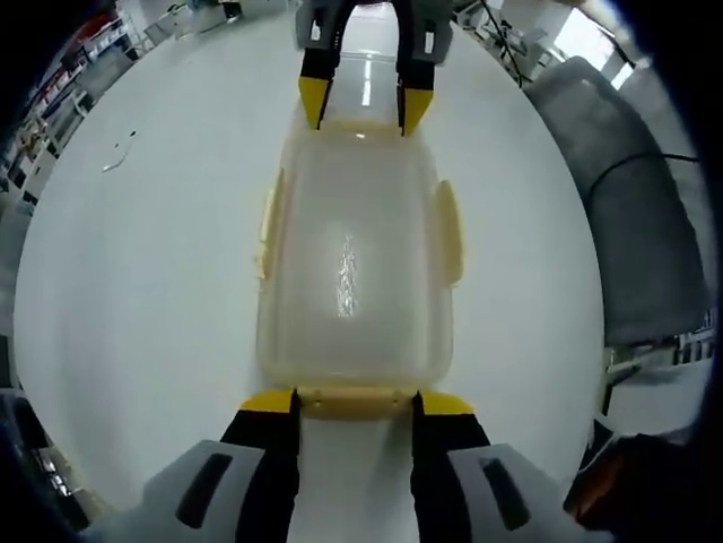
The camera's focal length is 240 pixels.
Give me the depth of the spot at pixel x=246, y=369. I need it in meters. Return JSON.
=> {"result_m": 0.121}
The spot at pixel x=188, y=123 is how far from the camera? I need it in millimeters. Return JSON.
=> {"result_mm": 163}
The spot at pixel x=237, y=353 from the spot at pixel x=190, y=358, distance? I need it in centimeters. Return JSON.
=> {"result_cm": 3.7}
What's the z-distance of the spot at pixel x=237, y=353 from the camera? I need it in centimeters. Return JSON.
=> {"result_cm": 12.3}
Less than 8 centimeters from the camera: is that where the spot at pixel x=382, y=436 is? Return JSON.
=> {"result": false}
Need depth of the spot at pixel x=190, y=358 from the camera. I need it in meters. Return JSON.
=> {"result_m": 0.119}
